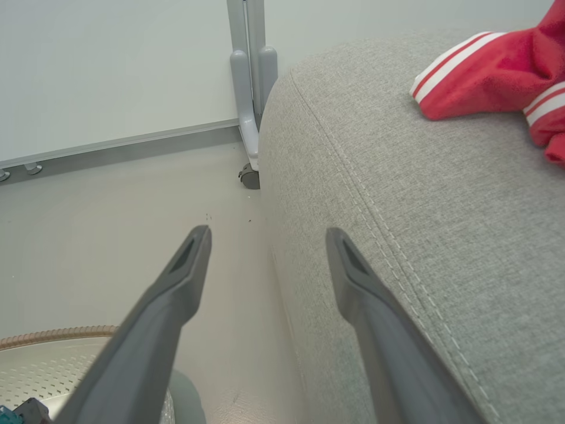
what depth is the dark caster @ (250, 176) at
Close to 64.7 cm.

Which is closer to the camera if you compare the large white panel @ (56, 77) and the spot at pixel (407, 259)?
Closer: the spot at pixel (407, 259)

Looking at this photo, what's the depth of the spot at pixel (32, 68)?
52.3 cm.

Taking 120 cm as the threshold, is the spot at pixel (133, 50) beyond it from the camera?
No

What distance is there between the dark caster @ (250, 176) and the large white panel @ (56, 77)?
Around 45.8 cm, point to point.

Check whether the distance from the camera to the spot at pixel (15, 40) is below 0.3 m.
No

